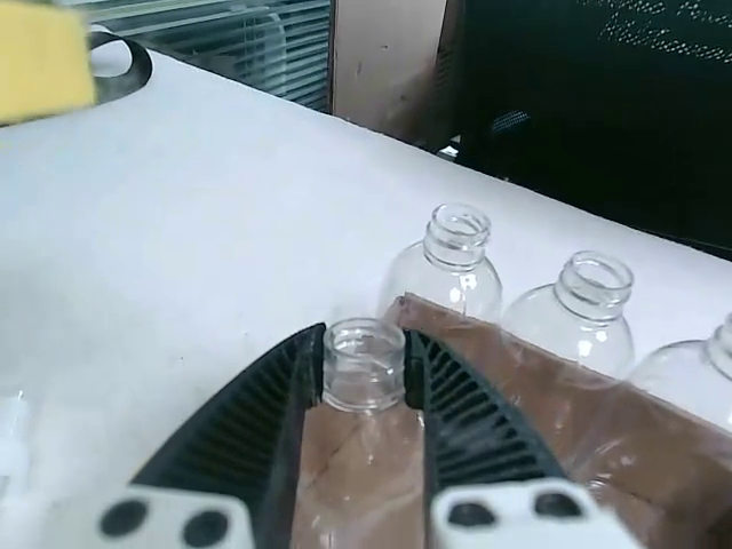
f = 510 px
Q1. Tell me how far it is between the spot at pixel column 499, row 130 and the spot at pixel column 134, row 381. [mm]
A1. ~458 millimetres

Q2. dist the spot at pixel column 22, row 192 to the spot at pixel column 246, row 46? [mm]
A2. ~759 millimetres

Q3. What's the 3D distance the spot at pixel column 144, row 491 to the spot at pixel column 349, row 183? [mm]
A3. ~353 millimetres

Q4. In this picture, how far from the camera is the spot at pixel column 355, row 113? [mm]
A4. ~1154 millimetres

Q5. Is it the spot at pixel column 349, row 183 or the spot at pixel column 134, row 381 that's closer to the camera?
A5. The spot at pixel column 134, row 381

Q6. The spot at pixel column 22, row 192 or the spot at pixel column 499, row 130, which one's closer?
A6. The spot at pixel column 22, row 192

